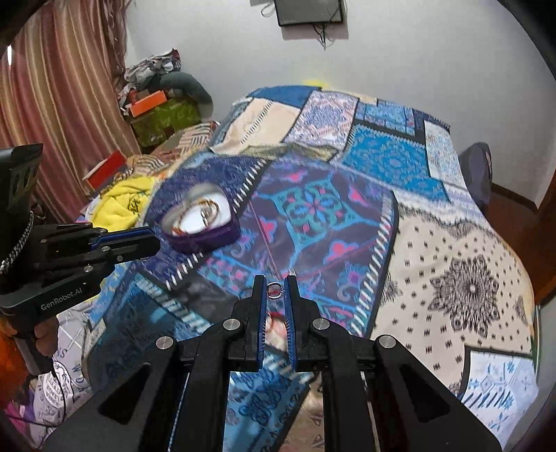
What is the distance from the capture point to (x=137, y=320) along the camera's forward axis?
7.61 inches

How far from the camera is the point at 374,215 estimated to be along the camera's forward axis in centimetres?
24.2

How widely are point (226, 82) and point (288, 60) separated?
534mm

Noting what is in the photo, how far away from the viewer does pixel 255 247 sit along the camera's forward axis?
0.254m

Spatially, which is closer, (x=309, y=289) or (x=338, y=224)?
(x=309, y=289)

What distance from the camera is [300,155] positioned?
1.197 ft

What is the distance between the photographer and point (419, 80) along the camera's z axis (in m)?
0.816

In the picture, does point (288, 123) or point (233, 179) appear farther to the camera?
point (288, 123)

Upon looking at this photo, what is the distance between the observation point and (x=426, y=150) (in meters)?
0.454

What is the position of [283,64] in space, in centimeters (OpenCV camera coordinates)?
(8.0, -110.1, 112.2)

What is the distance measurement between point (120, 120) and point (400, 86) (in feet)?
6.941

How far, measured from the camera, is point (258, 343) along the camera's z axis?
0.238 ft

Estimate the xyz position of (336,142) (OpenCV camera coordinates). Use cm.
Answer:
(17.5, -23.3, 52.0)

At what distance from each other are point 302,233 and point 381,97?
132.8cm

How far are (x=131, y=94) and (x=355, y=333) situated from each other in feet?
6.336

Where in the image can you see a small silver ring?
(275, 290)

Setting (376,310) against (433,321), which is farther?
(376,310)

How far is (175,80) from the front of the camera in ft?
3.919
